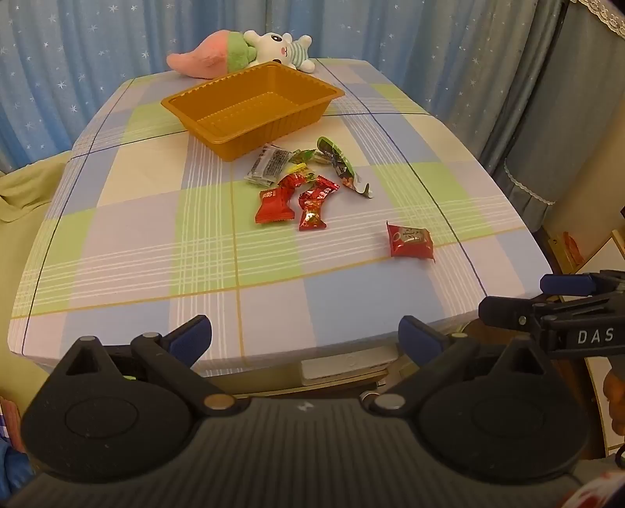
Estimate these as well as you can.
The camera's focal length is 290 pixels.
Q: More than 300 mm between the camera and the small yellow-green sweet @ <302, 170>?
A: yes
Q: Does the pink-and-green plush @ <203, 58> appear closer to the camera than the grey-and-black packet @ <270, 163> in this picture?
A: no
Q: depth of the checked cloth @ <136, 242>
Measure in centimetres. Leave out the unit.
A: 33.3
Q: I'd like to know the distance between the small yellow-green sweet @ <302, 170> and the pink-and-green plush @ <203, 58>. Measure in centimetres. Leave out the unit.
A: 43.4
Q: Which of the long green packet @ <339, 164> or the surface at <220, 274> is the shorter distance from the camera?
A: surface at <220, 274>
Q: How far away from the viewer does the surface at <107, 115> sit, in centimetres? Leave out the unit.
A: 54.3
